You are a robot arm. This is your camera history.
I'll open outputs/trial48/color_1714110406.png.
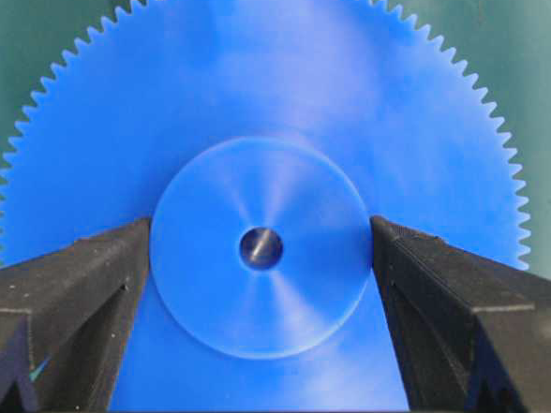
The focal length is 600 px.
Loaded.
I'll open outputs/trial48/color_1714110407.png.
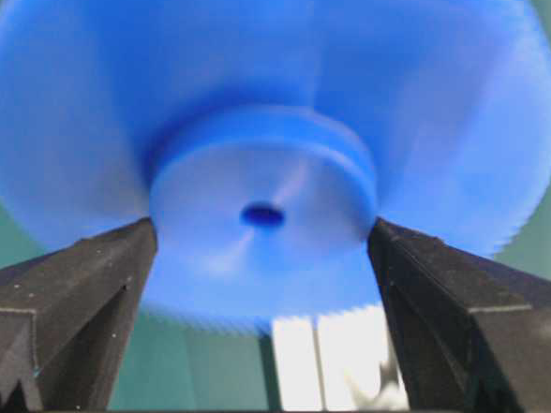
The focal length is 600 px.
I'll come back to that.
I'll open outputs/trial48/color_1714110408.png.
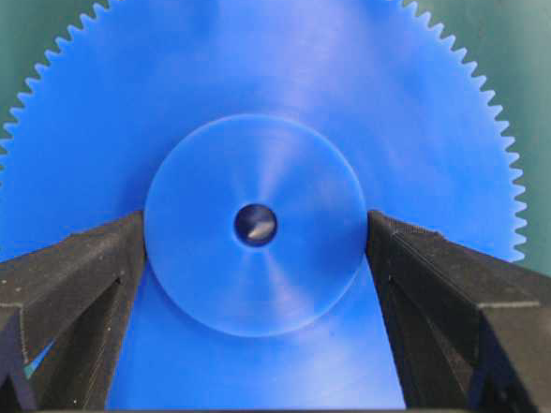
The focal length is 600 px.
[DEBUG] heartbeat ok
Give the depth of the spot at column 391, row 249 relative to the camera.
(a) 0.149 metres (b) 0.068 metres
(a)
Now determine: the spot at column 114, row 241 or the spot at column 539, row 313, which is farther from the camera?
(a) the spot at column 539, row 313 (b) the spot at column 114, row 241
(b)
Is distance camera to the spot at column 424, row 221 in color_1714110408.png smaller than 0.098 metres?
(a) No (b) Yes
(a)
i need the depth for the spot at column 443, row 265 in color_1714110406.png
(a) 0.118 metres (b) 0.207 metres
(a)
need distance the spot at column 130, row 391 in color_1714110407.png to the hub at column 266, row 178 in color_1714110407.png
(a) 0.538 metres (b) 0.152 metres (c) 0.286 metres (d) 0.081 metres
(b)
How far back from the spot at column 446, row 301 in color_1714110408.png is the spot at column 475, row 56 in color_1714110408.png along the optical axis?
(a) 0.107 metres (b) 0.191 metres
(a)
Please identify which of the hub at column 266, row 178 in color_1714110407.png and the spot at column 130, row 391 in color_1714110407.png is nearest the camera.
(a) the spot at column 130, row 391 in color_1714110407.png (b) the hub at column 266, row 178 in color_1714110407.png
(b)
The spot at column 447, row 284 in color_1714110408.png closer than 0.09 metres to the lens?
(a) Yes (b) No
(b)
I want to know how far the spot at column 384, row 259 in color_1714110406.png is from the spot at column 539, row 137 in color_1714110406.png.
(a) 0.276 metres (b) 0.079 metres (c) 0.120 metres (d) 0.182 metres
(c)
